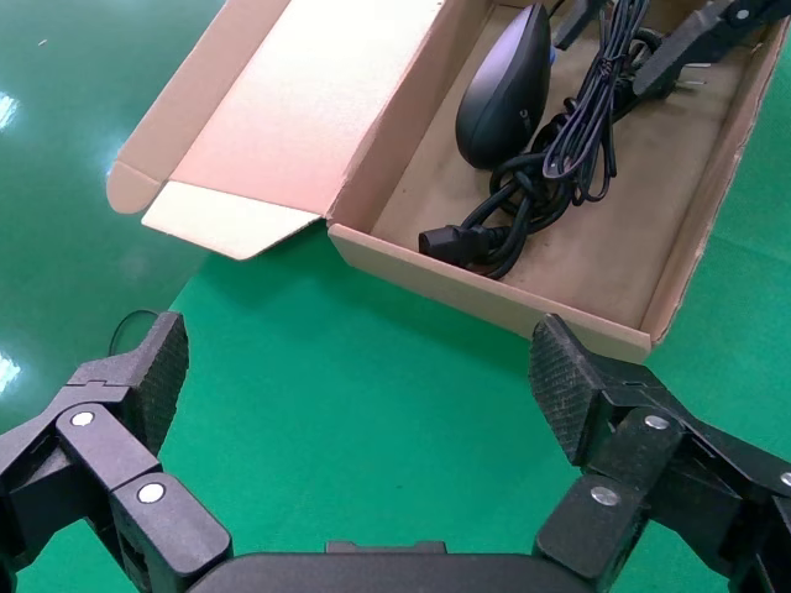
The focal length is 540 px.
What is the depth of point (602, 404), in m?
0.119
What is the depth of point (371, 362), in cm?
32.8
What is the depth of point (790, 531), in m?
0.082
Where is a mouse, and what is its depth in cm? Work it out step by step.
Pixel: (502, 87)
Endpoints: (478, 69), (544, 108)
Span in the image = √((544 − 478)² + (108 − 69)²) = 77 px
Real span ≈ 4.7 cm
Distance from the camera = focal length × real span ÷ span in the image = 540 × 4.7 ÷ 77 = 33.0 cm
